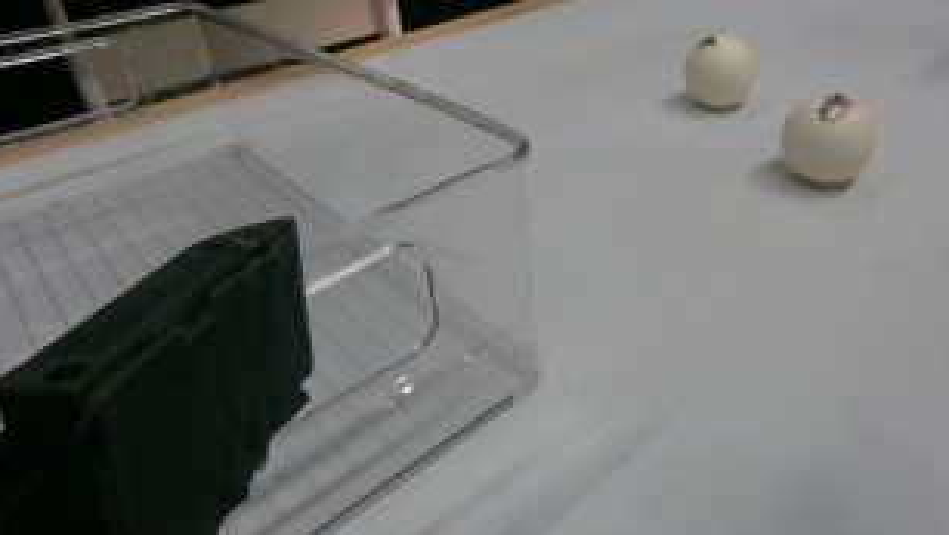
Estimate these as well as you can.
[request] Tell me the width of the white ball at (721, 60) in the real world. Give it in centimetres. Just the number.
[reply] 3.7
[request] How far away from the viewer does the white ball at (721, 60) sit (centimetres)? Just the number.
[reply] 36.1
